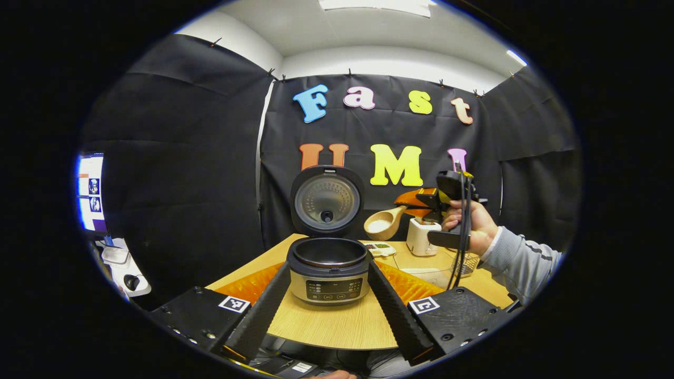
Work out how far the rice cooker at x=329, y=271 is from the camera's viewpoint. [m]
0.320 m.
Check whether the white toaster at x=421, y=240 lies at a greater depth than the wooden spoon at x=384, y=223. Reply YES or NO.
YES.
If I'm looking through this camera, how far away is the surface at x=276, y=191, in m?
1.084 m.
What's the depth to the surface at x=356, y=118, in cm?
105.8 cm.
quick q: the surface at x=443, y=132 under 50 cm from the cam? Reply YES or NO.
NO.
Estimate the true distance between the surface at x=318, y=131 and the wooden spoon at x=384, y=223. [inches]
36.9 in.
